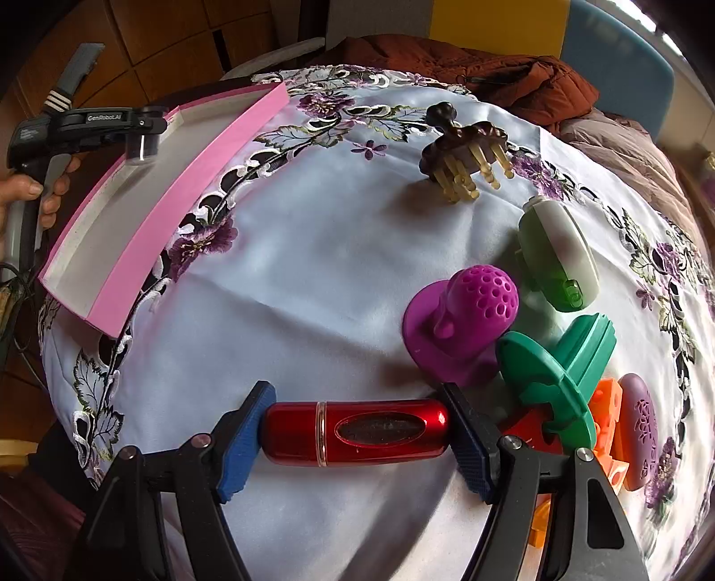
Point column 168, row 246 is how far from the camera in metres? 0.159
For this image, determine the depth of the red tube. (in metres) 0.089
